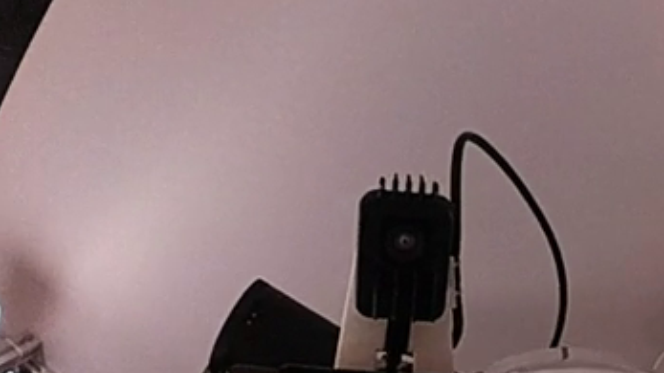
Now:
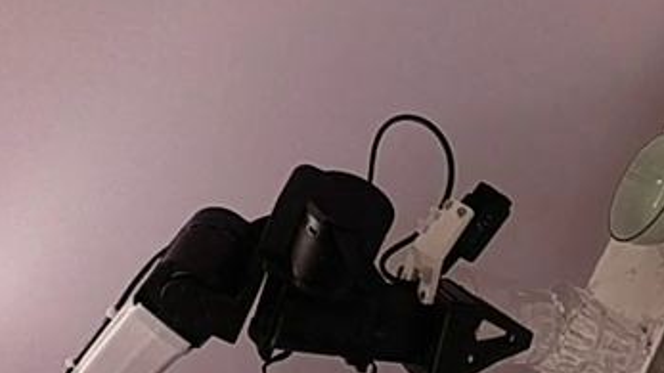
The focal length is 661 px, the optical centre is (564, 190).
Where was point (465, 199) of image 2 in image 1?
moved
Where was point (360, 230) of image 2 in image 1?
moved
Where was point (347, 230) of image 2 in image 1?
moved
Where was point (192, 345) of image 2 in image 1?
moved
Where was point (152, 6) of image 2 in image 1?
[295, 17]
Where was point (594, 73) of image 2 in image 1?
out of view
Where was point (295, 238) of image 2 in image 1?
moved
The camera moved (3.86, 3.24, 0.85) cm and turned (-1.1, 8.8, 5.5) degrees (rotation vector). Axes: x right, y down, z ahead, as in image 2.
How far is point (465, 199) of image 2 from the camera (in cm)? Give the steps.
In image 1: it moved, so can't triangulate
Depth ≈ 46.8 cm
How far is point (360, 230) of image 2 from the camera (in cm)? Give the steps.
In image 1: it moved, so can't triangulate
Depth ≈ 37.8 cm
